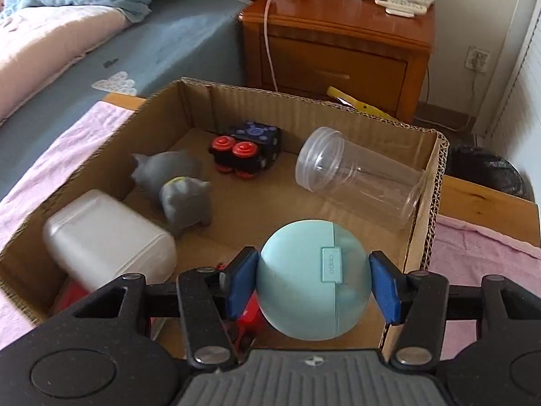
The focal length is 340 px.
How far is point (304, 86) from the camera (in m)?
0.871
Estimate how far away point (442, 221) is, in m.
0.280
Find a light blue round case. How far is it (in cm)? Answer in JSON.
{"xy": [312, 280], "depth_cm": 12.2}
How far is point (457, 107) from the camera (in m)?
1.191
